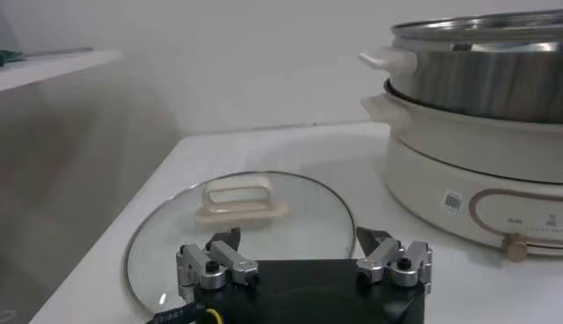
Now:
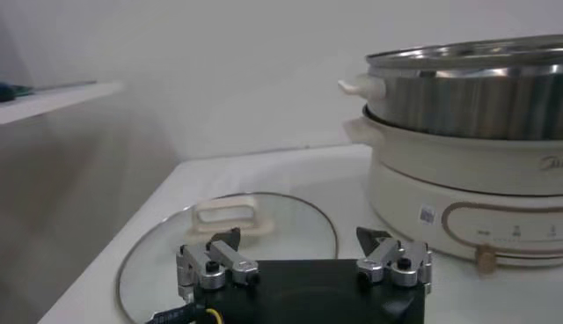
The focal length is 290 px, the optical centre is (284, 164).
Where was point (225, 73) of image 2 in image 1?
[231, 42]
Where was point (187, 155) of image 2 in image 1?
[190, 129]
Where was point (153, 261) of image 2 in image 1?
[161, 242]
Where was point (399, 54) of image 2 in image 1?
[428, 25]
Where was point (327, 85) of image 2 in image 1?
[339, 58]
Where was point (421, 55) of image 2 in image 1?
[451, 26]
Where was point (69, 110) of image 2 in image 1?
[63, 79]
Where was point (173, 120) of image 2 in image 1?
[175, 92]
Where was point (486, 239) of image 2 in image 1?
[516, 228]
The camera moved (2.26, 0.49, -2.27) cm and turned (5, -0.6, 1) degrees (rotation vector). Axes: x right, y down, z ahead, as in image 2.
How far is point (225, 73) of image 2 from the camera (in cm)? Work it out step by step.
Same point in image 1: (231, 42)
Lens distortion: small
With the camera's turn undone = (231, 42) rotated by (-5, 0.6, -1) degrees = (234, 72)
Disparity in x = 234 - 225 = 9 px, too small to triangulate
Estimated depth ≈ 66.0 cm
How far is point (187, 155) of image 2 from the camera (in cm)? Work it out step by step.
Same point in image 1: (190, 129)
Lens distortion: small
With the camera's turn undone = (190, 129) rotated by (-5, 0.6, -1) degrees = (194, 156)
Disparity in x = 194 - 187 = 7 px, too small to triangulate
Estimated depth ≈ 73.5 cm
